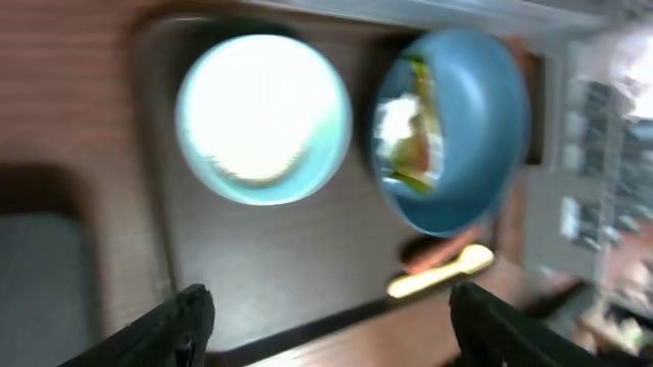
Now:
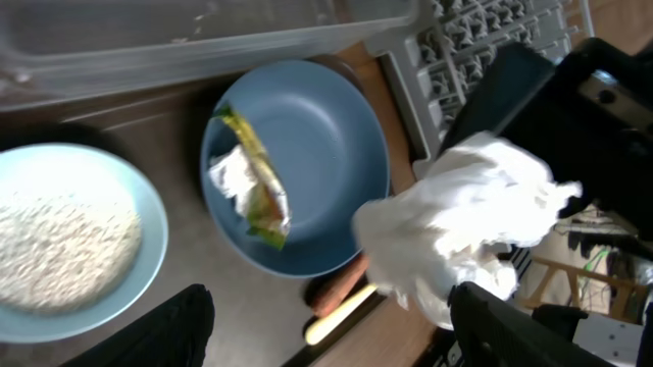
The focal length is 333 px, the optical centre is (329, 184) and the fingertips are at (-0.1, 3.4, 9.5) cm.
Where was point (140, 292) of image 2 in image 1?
[300, 192]
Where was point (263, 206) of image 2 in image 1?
[409, 155]
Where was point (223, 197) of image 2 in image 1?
[375, 136]
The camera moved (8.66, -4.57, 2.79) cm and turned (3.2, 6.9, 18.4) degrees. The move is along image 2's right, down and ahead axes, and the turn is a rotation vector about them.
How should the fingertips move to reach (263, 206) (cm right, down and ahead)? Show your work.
Match in image 1: (409, 155)
Lens distortion: small
With the camera's turn undone = (409, 155) rotated by (-3.2, -6.9, -18.4) degrees = (358, 157)
Parallax in x = 358 - 263 = 95 px
Pixels from centre = 358 - 329 = 29 px
Depth = (focal length * move right - pixels from centre * move ahead) / parallax = (333 * 8.66 - 29 * 2.79) / 95 = (2883.78 - 80.91) / 95 = 2802.87 / 95 = 29.5 cm
Right of the camera = (x - centre x) * depth / focal length = (263 - 329) * 29.5 / 333 = -5.8 cm
Down from the camera = (y - centre y) * depth / focal length = (206 - 184) * 29.5 / 333 = 1.9 cm
Offset = (right, down, depth) - fingertips = (-5.8, 1.9, 29.5) - (-0.1, 3.4, 9.5) = (-5.7, -1.5, 20.0) cm
Would closing now pinch that exact spot? no
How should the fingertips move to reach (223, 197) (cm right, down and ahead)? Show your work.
Match in image 1: (375, 136)
Lens distortion: small
With the camera's turn undone = (375, 136) rotated by (-3.2, -6.9, -18.4) degrees = (321, 149)
Parallax in x = 321 - 223 = 98 px
Pixels from centre = 321 - 329 = -8 px
Depth = (focal length * move right - pixels from centre * move ahead) / parallax = (333 * 8.66 - (-8) * 2.79) / 98 = (2883.78 - (-22.32)) / 98 = 2906.1 / 98 = 29.7 cm
Right of the camera = (x - centre x) * depth / focal length = (223 - 329) * 29.7 / 333 = -9.5 cm
Down from the camera = (y - centre y) * depth / focal length = (197 - 184) * 29.7 / 333 = 1.2 cm
Offset = (right, down, depth) - fingertips = (-9.5, 1.2, 29.7) - (-0.1, 3.4, 9.5) = (-9.4, -2.2, 20.2) cm
Would closing now pinch that exact spot? no
